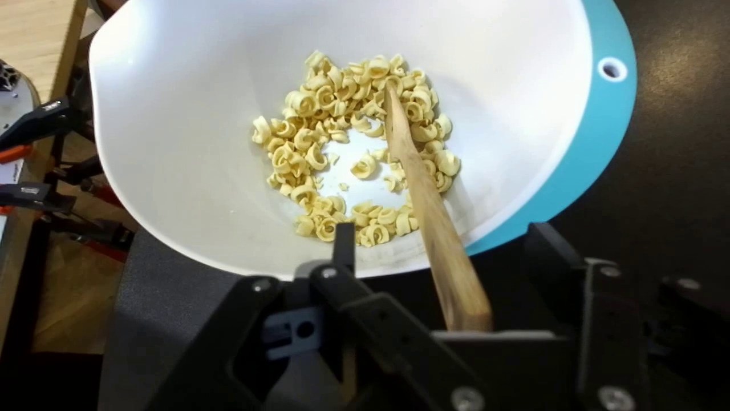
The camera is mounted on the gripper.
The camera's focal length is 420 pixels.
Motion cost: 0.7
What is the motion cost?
The motion cost is 0.7.
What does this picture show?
A wooden utensil rests among small curled pasta pieces in a large white bowl with a blue edge, with black gripper parts in the foreground.
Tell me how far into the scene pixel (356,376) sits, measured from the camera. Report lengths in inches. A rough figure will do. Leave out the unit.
4
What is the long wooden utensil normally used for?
Stirring or mixing food
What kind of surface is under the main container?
A dark, flat surface
